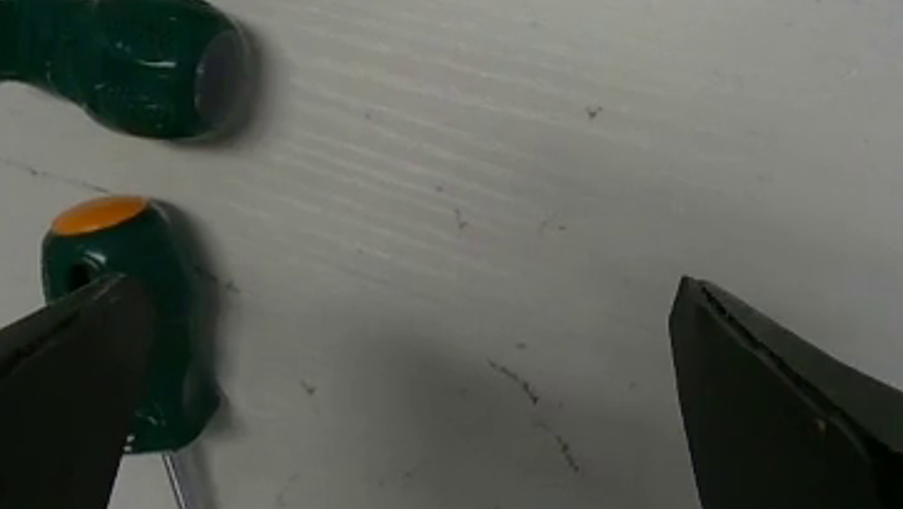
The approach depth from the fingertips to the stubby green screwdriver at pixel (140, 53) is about 6.9 cm.
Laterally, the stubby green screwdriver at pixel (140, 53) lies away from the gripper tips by 5.9 cm left.
